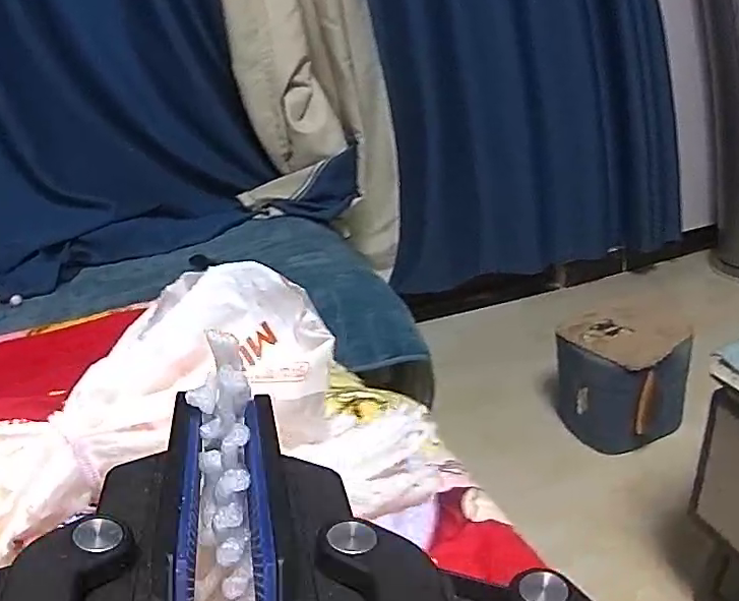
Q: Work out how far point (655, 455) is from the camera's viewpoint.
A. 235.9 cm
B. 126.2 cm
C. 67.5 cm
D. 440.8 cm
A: B
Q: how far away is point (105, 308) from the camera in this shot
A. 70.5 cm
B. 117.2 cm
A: B
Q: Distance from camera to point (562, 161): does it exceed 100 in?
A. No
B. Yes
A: A
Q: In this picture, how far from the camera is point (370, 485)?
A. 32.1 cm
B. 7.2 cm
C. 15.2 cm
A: C
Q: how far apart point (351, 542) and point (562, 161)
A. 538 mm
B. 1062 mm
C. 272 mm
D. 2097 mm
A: D
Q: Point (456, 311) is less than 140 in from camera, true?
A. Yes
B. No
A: A
